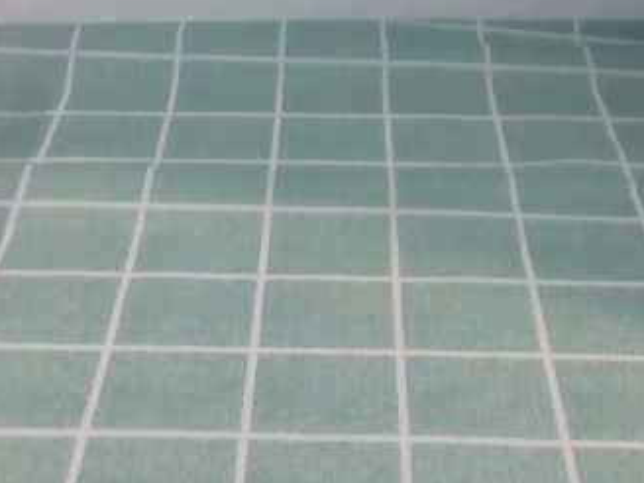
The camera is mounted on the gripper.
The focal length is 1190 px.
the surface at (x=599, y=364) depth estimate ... 40.0 cm
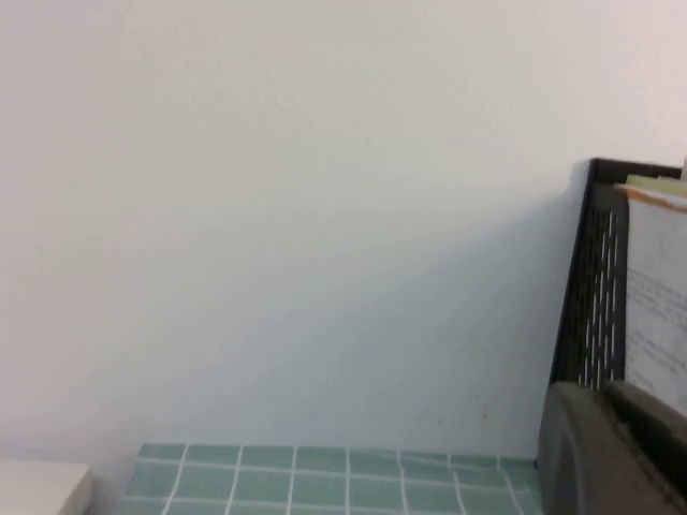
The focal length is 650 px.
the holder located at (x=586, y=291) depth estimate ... 56.1 cm
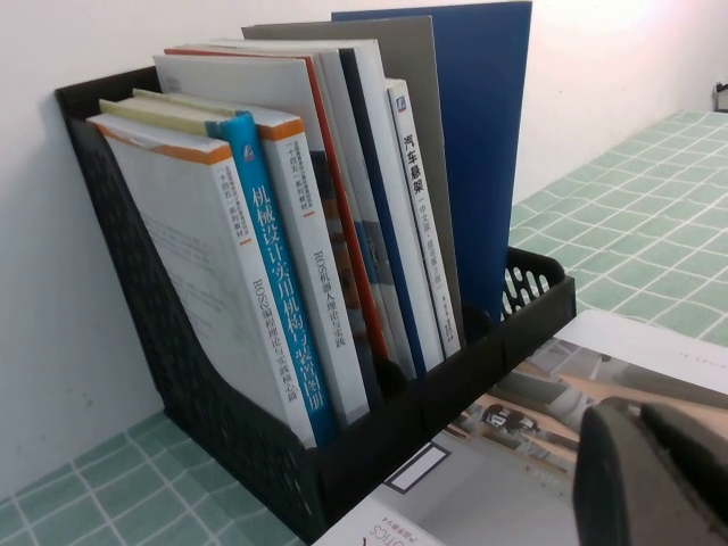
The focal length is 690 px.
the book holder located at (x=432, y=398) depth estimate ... 46.0 cm
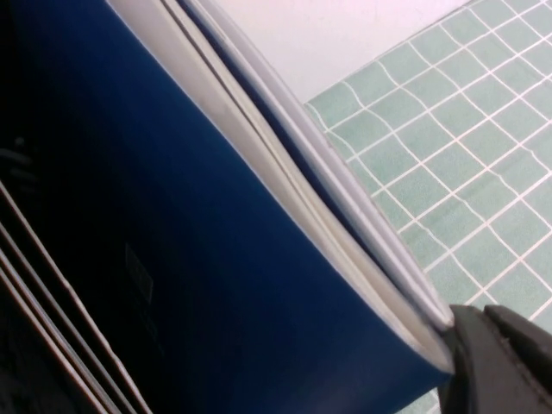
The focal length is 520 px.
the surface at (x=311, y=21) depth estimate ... 48.9 cm
